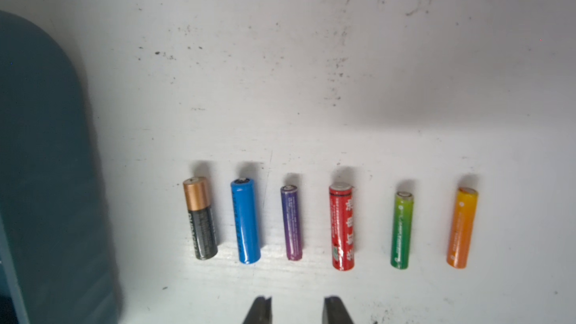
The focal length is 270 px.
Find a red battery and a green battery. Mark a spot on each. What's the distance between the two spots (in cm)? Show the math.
Red battery: at (341, 202), depth: about 14.8 cm
Green battery: at (405, 200), depth: about 14.8 cm
Offset in the image plane: about 3.5 cm
Depth offset = 14.8 - 14.8 = 0.0 cm
Straight-line distance = sqrt(offset in the image plane^2 + depth offset^2) = sqrt(3.5^2 + 0.0^2) = 3.5 cm
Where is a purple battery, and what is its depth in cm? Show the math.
Location: (288, 192)
Edges: (288, 184), (294, 260)
Apparent size = sqrt((294 - 288)^2 + (260 - 184)^2) = 76 px
Real size: about 4.5 cm
Depth = focal length * real size / apparent size = 270 * 4.5 / 76 = 16.0 cm
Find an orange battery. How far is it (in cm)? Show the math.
Location: (465, 203)
Edges: (455, 267), (468, 188)
Apparent size = sqrt((468 - 455)^2 + (267 - 188)^2) = 80 px
Real size: about 4.5 cm
Depth = focal length * real size / apparent size = 270 * 4.5 / 80 = 15.2 cm
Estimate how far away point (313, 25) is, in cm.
14.0
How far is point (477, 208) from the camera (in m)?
0.152
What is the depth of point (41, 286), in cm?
13.2
